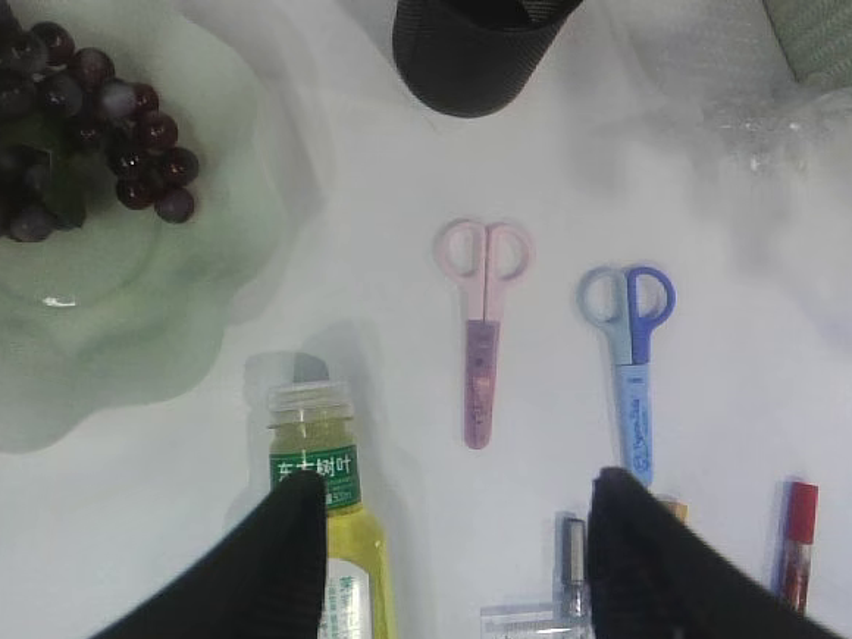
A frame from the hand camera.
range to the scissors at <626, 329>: 40.1 cm
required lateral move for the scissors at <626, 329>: Right
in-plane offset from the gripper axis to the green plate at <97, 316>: Left by 17.6 cm, down by 5.1 cm
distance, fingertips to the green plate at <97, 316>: 29.8 cm
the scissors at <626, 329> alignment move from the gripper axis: Right by 9.6 cm, down by 7.2 cm
